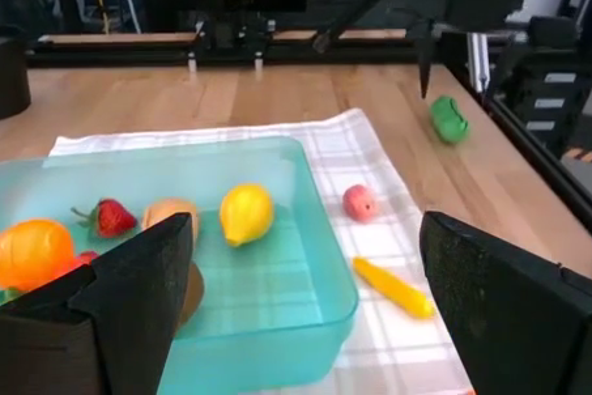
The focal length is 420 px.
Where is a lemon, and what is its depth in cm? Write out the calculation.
Location: (248, 203)
Opposite edges: (239, 186), (254, 239)
Size in the image = sqrt((254 - 239)^2 + (239 - 186)^2) = 55 px
Actual size: about 4.4 cm
Depth = focal length * actual size / size in the image = 420 * 4.4 / 55 = 33.6 cm
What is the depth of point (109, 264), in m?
0.078
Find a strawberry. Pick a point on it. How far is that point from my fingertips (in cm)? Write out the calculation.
Where the fingertips would meet: pixel (301, 238), depth: about 11.0 cm
Strawberry: pixel (109, 219), depth: about 34.4 cm
Ahead = object depth - fingertip depth = 34.4 - 11.0 = 23.4 cm
Right of the fingertips: about -13.5 cm
Down from the fingertips: about 2.6 cm
Straight-line distance = sqrt(ahead^2 + right^2 + down^2) = sqrt(23.4^2 + (-13.5)^2 + 2.6^2) = 27.1 cm
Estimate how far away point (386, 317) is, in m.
0.290
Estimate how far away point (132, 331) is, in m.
0.078
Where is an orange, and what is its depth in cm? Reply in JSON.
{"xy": [30, 250], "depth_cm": 28.8}
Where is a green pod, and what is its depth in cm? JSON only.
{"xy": [451, 126], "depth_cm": 47.0}
